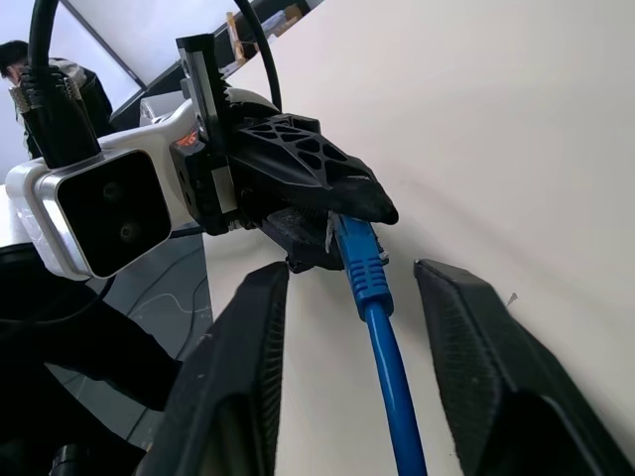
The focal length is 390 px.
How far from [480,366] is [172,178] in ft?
0.53

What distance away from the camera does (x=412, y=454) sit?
0.08 metres

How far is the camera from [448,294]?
0.08 metres

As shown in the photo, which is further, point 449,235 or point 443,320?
point 449,235

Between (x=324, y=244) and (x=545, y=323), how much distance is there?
0.10 metres

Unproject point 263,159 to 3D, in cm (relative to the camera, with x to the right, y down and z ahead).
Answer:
(-1.8, -2.9, 14.3)

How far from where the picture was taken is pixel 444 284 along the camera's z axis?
0.08m

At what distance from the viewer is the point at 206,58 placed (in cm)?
14.2

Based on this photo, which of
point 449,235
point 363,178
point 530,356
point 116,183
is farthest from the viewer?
point 449,235

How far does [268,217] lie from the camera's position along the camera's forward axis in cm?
16.8

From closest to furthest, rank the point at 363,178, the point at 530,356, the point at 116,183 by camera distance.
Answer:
1. the point at 530,356
2. the point at 363,178
3. the point at 116,183

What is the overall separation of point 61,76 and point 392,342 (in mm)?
145

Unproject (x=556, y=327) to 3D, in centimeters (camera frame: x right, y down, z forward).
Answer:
(10.1, 3.8, 16.2)

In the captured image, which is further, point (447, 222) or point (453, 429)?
point (447, 222)

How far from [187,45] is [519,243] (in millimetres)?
174

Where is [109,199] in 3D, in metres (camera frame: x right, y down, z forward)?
(-0.079, -0.015, 0.152)

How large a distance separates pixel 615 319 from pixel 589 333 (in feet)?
0.04

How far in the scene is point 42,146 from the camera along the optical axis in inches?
5.54

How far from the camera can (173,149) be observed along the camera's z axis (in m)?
0.18

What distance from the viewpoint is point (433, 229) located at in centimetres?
22.9

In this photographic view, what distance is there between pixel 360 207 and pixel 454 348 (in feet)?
0.18

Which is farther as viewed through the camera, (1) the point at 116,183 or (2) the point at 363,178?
(1) the point at 116,183

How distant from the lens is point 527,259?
0.19 m
